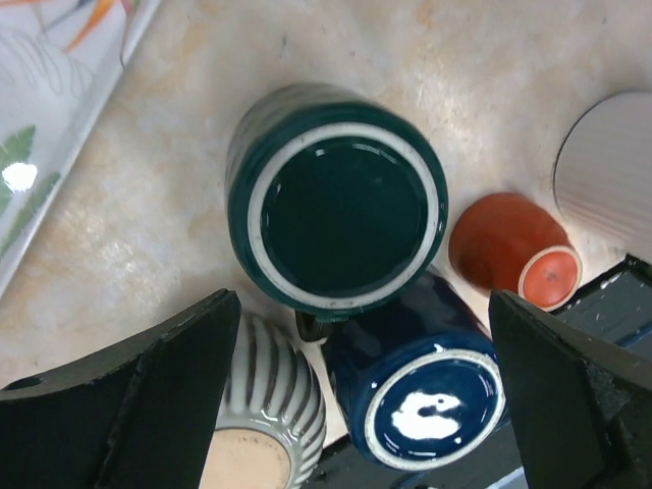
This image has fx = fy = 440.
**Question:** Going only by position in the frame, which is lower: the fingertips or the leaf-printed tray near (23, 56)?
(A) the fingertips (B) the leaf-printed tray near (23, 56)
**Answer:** (A) the fingertips

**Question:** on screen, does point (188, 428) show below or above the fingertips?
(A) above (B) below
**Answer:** (B) below

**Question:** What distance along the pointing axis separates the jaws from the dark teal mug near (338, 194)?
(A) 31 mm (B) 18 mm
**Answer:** (A) 31 mm

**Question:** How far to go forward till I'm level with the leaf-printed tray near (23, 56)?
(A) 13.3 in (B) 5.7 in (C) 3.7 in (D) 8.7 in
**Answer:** (C) 3.7 in

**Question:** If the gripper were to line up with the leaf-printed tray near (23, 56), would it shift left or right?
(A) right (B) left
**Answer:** (B) left

